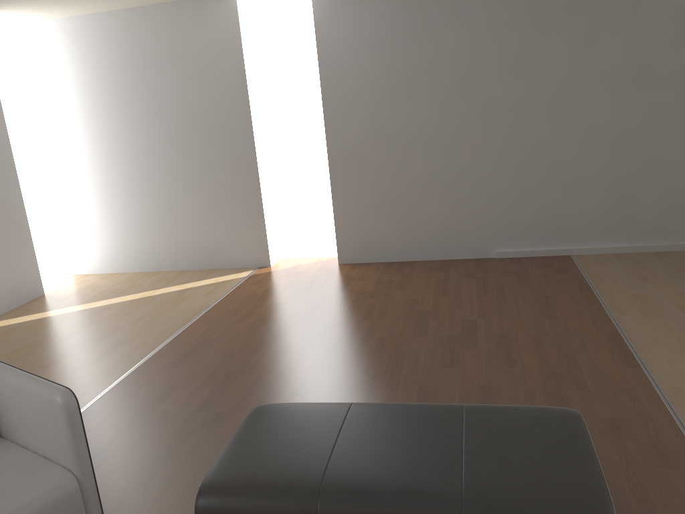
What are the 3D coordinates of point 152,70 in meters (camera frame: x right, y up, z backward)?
(-1.84, 1.80, -5.73)

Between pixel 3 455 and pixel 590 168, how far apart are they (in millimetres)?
4760

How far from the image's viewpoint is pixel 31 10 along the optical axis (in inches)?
209

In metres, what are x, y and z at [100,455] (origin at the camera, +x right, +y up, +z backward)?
(-1.14, -0.94, -2.80)

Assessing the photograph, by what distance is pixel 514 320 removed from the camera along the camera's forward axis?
3949mm

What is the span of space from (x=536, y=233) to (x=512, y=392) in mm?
2698

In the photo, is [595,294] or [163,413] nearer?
[163,413]

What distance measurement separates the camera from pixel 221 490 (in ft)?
6.26

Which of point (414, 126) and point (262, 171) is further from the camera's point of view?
point (262, 171)

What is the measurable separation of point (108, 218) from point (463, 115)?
3.77 meters

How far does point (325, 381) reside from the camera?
334cm

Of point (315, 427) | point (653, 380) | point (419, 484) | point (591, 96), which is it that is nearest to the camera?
point (419, 484)

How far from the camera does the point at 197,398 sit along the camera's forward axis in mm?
3284

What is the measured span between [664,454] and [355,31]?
13.7 ft

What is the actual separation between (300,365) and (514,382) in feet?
4.11

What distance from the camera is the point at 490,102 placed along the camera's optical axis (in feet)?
17.0

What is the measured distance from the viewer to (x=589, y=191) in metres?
5.20

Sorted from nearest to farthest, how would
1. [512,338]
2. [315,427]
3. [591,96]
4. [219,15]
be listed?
[315,427]
[512,338]
[591,96]
[219,15]

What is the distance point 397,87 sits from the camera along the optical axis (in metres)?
5.31

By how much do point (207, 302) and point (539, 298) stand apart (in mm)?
2673

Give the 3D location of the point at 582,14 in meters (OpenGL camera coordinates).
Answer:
(1.97, 1.99, -4.86)

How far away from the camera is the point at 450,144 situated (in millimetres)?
5341

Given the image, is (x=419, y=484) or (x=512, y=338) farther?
(x=512, y=338)
